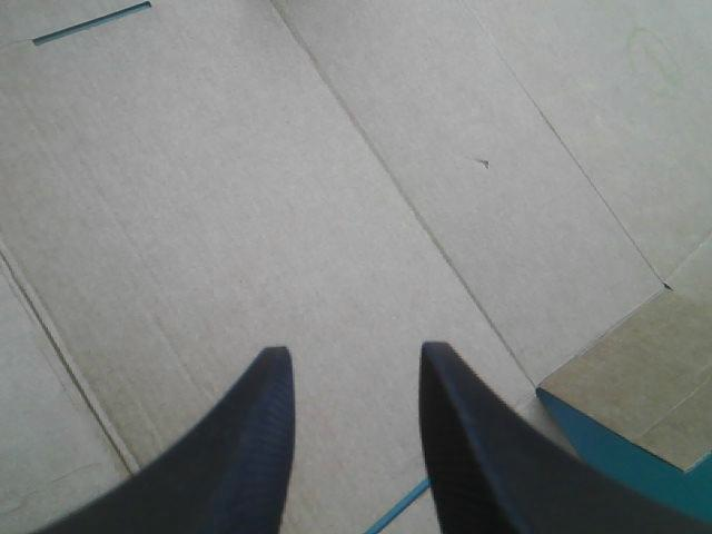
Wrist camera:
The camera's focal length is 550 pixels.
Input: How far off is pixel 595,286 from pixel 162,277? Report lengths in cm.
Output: ~22 cm
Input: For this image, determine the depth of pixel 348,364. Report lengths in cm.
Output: ~25 cm
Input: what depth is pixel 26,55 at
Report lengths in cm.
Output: ~24 cm
